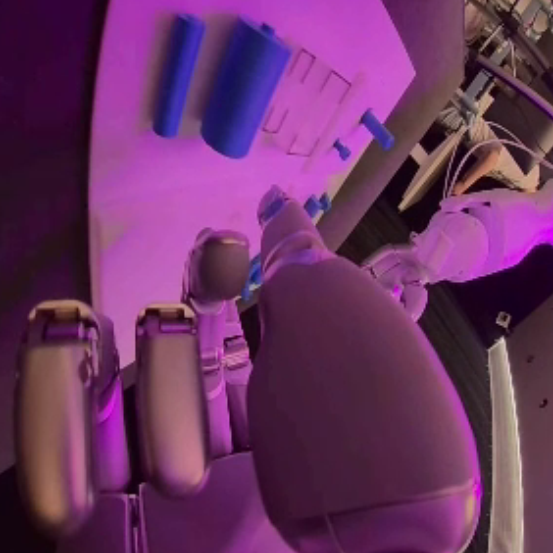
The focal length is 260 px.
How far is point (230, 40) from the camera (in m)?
0.119
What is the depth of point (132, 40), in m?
0.085
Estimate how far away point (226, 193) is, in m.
0.224
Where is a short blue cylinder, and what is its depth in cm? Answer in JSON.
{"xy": [187, 32], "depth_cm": 8.8}
